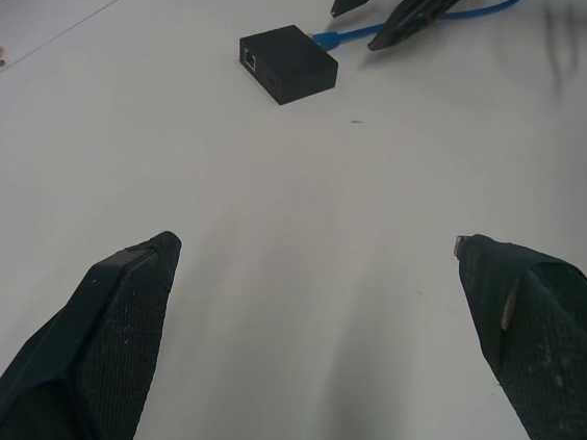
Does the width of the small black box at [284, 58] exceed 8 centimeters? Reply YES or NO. NO
